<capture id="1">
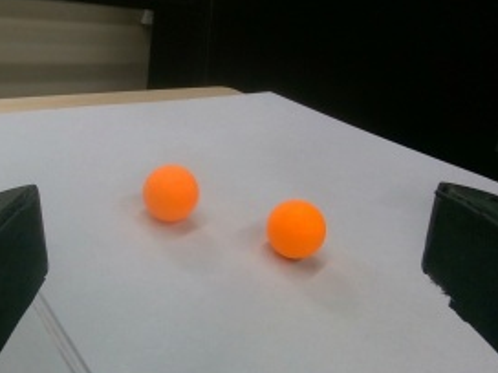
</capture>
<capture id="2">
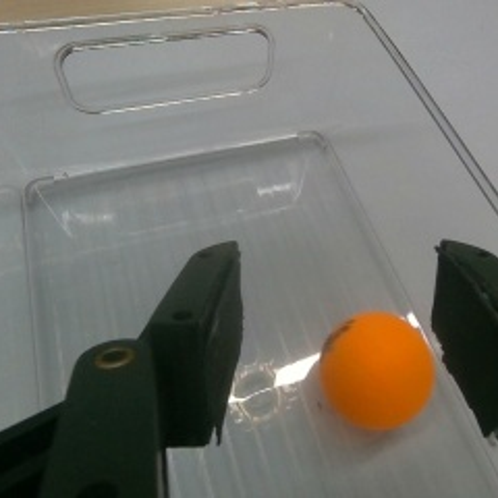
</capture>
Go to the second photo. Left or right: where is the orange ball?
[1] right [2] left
[1]
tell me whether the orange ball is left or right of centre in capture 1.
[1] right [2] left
[2]
